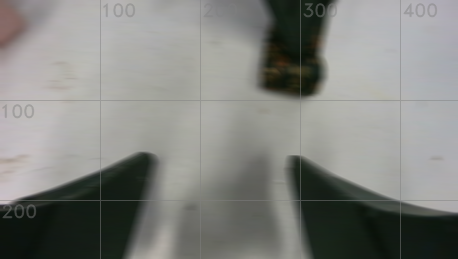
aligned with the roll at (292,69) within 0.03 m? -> No.
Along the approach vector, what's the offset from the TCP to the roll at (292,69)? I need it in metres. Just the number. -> 0.07
